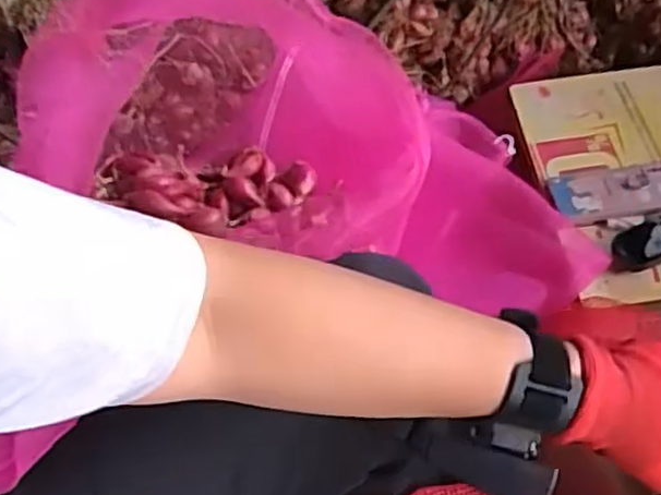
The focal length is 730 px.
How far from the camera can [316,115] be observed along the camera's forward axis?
2.693 feet

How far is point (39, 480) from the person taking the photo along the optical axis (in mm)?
409

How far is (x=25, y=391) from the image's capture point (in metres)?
0.276

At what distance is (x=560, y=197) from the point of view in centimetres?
93.0

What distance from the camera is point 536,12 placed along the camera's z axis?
1.171 m

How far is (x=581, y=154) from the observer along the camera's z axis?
984 millimetres

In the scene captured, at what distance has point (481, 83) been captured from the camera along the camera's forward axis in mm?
1185

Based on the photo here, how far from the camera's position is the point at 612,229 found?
0.889 metres
